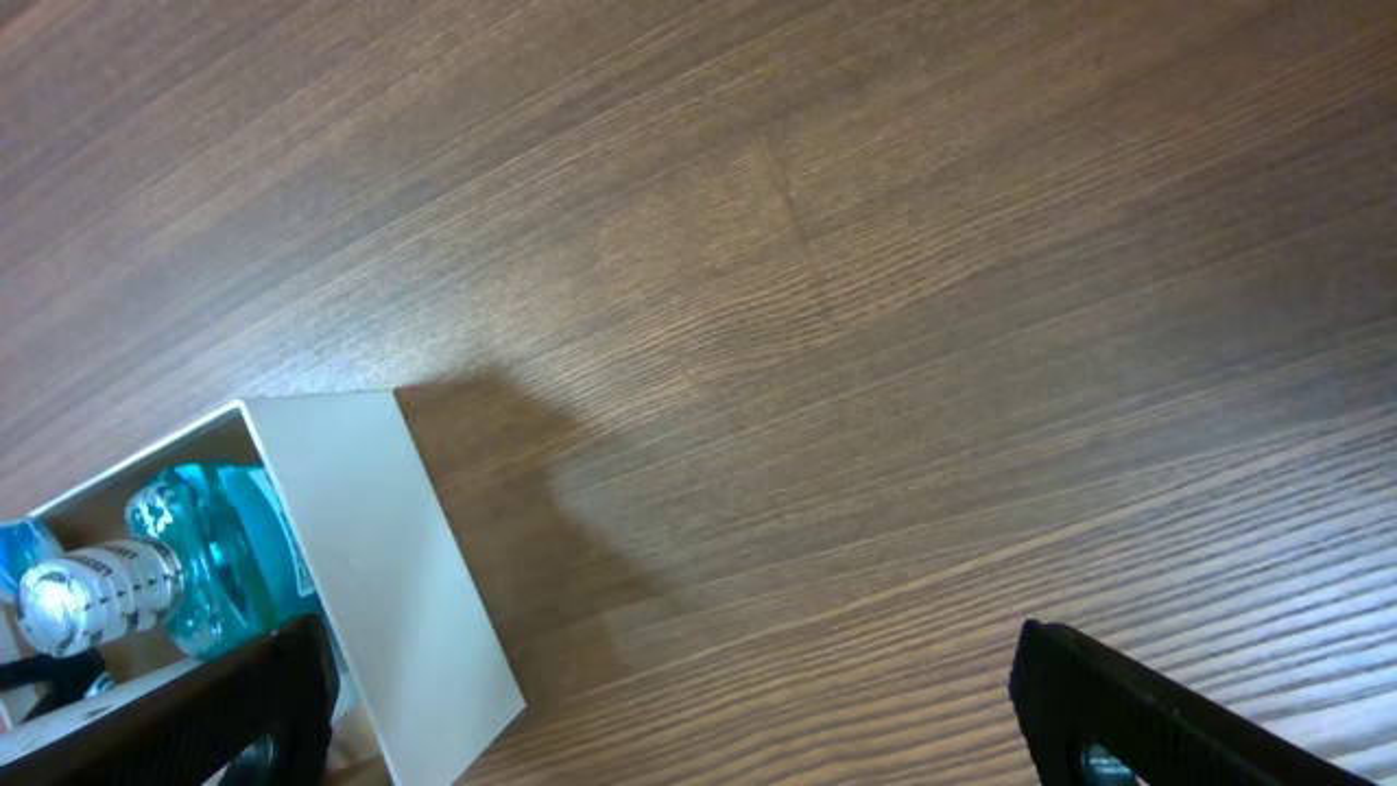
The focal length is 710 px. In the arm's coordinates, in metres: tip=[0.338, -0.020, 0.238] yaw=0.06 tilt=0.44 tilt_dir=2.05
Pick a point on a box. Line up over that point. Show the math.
Box: pixel (433, 686)
Going straight down, the gripper lands at: (792, 450)
Error right in the picture ≈ -0.155 m
Error up in the picture ≈ -0.106 m
Picture right, in the arm's axes = (cos(yaw), sin(yaw)) = (cos(0.06), sin(0.06)) = (0.998, 0.060)
Picture up, in the arm's axes = (-sin(yaw), cos(yaw)) = (-0.060, 0.998)
Move = error right × picture right + error up × picture up = -0.155 × (0.998, 0.060) + (-0.106) × (-0.060, 0.998) = (-0.148, -0.115) m
New position = tip + move = (0.338, -0.020) + (-0.148, -0.115) = (0.190, -0.135) m
Distance to move = √((-0.148)² + (-0.115)²) = 0.187 m
Lined up to begin with (within 0.02 m)? 0.187 ≥ 0.02, so no
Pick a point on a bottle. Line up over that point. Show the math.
Bottle: pixel (206, 575)
Going straight down, the gripper lands at: (792, 450)
Error right in the picture ≈ -0.201 m
Error up in the picture ≈ -0.038 m
Picture right, in the arm's axes = (cos(yaw), sin(yaw)) = (cos(0.06), sin(0.06)) = (0.998, 0.060)
Picture up, in the arm's axes = (-sin(yaw), cos(yaw)) = (-0.060, 0.998)
Move = error right × picture right + error up × picture up = -0.201 × (0.998, 0.060) + (-0.038) × (-0.060, 0.998) = (-0.198, -0.050) m
New position = tip + move = (0.338, -0.020) + (-0.198, -0.050) = (0.140, -0.070) m
Distance to move = √((-0.198)² + (-0.050)²) = 0.204 m
Lined up to begin with (within 0.02 m)? 0.204 ≥ 0.02, so no
